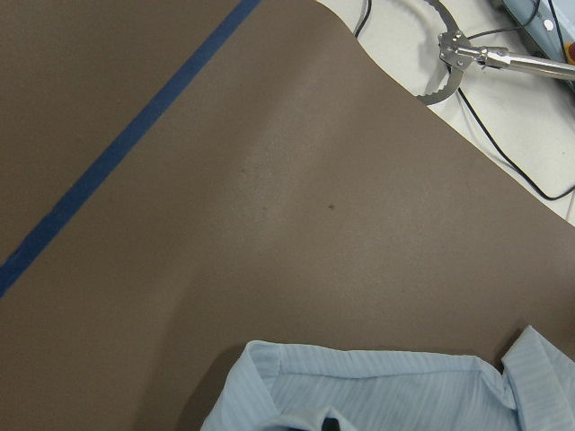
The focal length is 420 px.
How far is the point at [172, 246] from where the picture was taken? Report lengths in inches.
8.9 inches

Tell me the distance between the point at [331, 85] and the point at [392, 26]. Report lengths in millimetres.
236 millimetres

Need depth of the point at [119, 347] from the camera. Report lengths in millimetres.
204 millimetres

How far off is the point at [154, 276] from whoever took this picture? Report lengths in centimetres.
21.9 centimetres

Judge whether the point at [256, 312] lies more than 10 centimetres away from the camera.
Yes

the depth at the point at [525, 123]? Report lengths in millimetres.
509 millimetres

